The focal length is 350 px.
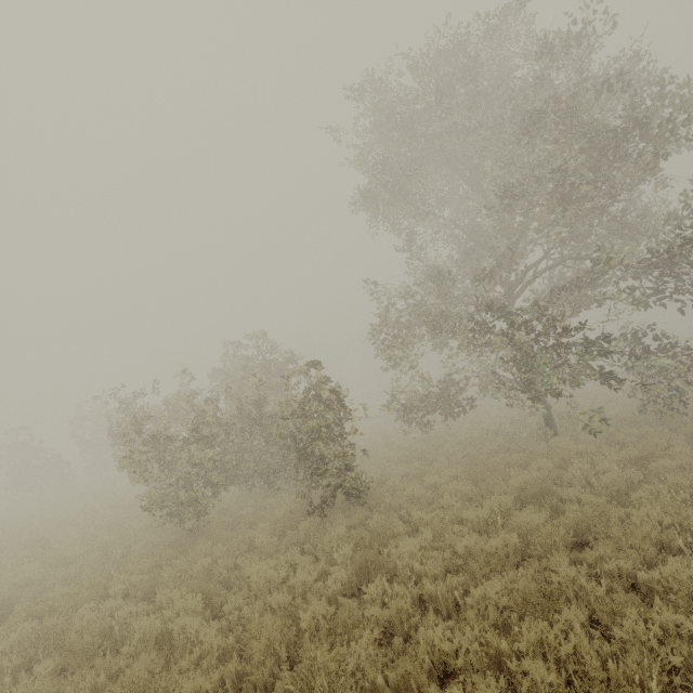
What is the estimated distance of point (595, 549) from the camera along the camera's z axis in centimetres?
536

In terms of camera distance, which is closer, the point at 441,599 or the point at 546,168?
the point at 441,599

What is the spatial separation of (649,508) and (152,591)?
9.95 metres

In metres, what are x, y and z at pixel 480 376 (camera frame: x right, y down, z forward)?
(5.62, 1.25, 14.55)

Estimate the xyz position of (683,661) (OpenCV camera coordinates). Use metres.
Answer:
(3.32, 3.09, 3.41)

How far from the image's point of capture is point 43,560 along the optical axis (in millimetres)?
10344

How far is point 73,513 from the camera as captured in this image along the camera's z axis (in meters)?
16.7

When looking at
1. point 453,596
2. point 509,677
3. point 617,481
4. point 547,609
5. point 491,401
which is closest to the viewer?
point 509,677

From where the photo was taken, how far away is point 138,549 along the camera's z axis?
9750mm

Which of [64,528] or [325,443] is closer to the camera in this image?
[325,443]

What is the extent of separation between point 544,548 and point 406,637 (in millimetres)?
2631

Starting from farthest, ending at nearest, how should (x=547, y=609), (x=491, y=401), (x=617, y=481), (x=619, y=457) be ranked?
(x=491, y=401), (x=619, y=457), (x=617, y=481), (x=547, y=609)

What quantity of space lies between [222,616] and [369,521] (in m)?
3.46

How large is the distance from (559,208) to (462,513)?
875 cm

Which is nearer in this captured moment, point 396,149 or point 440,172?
point 396,149

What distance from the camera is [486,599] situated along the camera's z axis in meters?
4.89

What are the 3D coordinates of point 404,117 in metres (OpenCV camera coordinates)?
(2.07, -8.16, 12.35)

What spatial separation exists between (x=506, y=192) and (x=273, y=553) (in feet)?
39.0

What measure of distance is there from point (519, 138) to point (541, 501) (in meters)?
9.76

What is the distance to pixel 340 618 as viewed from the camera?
4.81 meters

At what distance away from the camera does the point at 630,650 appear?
3.68 meters

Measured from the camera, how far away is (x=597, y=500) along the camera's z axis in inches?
285
